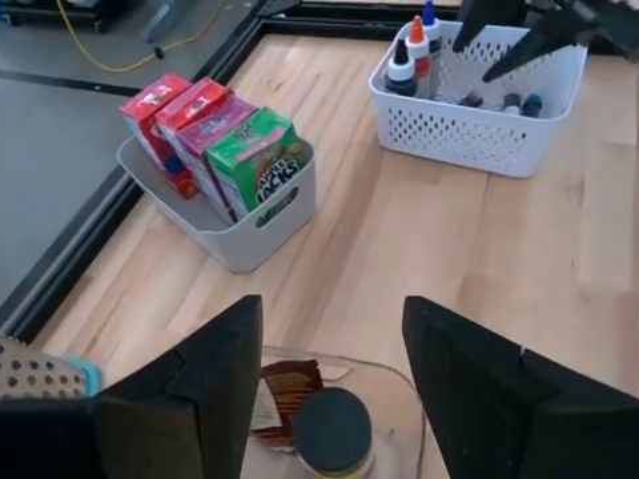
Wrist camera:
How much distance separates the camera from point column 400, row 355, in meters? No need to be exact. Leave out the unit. 0.38
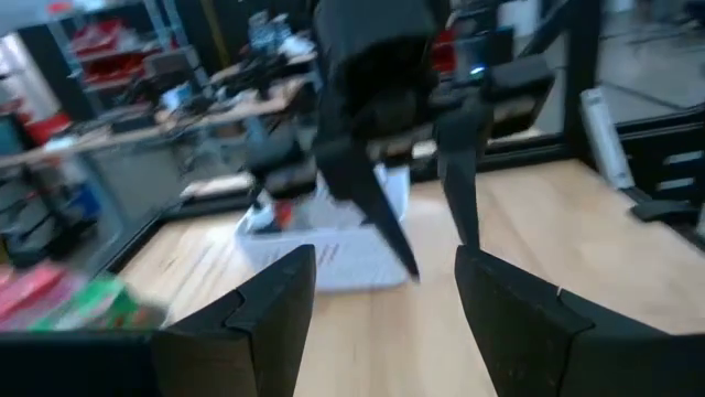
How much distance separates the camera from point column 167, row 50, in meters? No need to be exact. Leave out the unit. 4.49
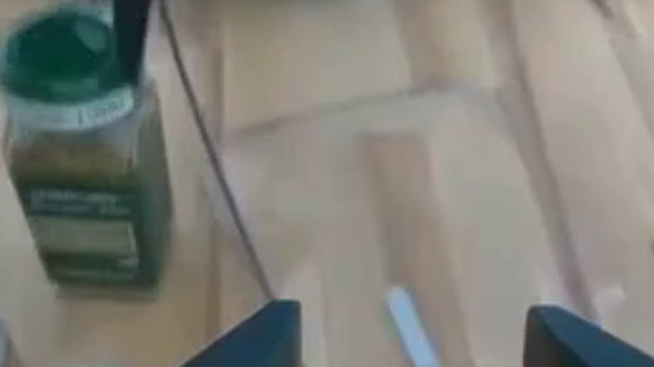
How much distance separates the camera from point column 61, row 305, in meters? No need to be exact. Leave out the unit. 0.31
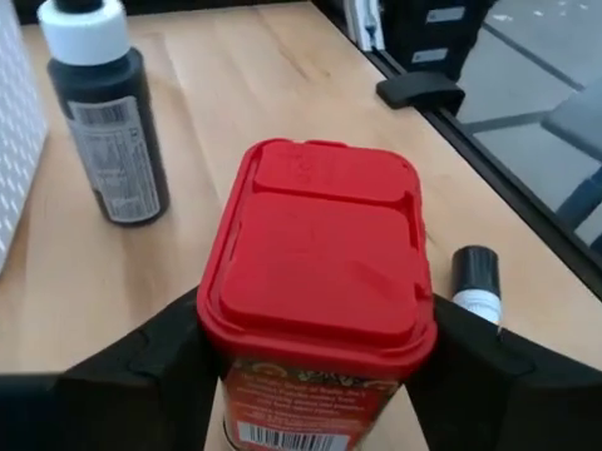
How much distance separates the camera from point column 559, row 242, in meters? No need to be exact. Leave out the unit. 0.21
